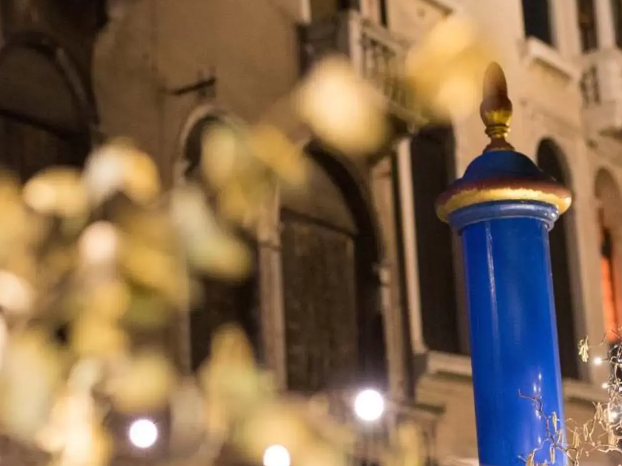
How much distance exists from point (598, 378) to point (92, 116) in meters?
6.96

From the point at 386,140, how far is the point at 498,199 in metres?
7.61

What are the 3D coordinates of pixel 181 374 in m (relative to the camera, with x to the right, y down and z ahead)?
(-0.84, 0.91, 8.89)

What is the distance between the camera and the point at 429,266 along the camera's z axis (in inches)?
471

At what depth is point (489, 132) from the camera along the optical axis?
3.94m

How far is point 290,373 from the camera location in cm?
1004

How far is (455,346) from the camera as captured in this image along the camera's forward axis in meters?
12.0

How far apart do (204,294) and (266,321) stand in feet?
1.80

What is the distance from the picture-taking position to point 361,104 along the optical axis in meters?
11.0

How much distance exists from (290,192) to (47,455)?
3.90 m

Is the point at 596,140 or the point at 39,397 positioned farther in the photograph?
the point at 596,140

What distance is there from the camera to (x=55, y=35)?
864cm

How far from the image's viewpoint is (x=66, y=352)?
8512 millimetres

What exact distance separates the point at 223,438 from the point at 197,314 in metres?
0.86

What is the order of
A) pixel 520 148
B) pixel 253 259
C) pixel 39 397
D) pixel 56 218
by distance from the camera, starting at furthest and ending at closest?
pixel 520 148, pixel 253 259, pixel 56 218, pixel 39 397

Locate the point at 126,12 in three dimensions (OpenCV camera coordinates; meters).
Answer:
(-1.22, -1.45, 9.22)

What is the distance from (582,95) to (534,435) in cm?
1153

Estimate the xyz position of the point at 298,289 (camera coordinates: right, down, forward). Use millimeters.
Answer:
(-93, 422, 10386)

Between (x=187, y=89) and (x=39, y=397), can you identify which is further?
(x=187, y=89)

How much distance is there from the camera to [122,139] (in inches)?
352

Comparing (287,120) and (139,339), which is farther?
(287,120)

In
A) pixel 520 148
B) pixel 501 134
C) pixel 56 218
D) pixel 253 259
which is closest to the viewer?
pixel 501 134

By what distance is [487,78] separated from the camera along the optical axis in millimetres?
4007
